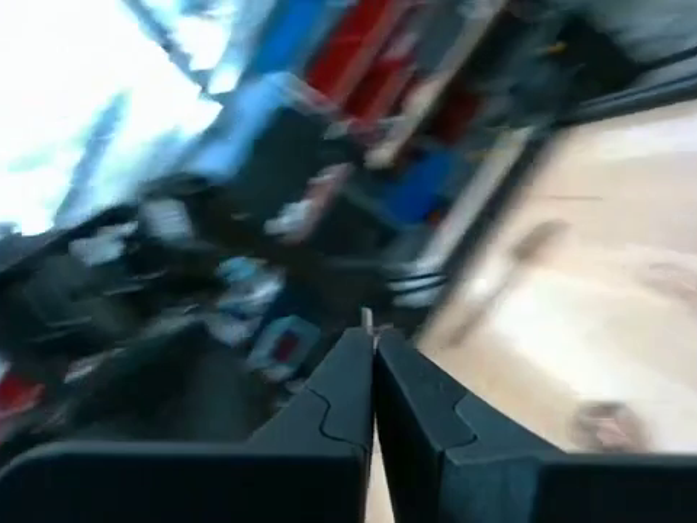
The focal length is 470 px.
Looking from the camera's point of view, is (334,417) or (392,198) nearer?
(334,417)

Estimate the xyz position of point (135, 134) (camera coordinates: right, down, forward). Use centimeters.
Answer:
(-161.5, -96.4, 347.7)

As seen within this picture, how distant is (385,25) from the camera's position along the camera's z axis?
3.422 metres

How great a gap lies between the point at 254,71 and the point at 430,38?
133.4 cm

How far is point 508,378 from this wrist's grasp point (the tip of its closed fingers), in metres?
0.406

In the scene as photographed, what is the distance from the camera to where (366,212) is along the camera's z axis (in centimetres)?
315.0

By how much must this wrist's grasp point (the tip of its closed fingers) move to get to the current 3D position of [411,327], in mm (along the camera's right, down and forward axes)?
(89, 80, 598)

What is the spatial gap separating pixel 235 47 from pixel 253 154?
809 millimetres

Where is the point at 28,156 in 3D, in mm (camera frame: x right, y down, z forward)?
(-2205, -725, 3105)

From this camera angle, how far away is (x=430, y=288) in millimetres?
731

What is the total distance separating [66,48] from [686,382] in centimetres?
364.2

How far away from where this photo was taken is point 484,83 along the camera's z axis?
319.1 cm

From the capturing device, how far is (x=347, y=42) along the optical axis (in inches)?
136.24

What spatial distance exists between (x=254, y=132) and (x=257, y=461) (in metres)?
3.817

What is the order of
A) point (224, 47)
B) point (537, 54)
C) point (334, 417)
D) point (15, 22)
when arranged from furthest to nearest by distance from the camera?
1. point (224, 47)
2. point (15, 22)
3. point (537, 54)
4. point (334, 417)

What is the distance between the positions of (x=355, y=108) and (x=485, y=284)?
3151 mm

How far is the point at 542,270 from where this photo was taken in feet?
1.747

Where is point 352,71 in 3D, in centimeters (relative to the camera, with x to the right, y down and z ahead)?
(2.4, -140.8, 349.5)

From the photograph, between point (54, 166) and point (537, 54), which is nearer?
point (537, 54)

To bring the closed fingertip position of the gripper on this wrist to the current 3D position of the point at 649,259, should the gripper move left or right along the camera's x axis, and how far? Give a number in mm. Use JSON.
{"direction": "right", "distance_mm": 246}

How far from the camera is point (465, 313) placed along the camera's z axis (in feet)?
2.089

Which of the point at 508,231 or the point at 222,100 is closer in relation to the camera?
the point at 508,231

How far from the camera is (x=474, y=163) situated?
2417mm

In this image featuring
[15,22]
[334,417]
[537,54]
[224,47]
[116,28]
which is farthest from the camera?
[224,47]

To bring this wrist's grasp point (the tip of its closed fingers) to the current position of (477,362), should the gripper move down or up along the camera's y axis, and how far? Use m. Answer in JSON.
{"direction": "down", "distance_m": 0.096}

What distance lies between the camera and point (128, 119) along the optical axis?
339.3 cm

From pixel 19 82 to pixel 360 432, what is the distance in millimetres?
3635
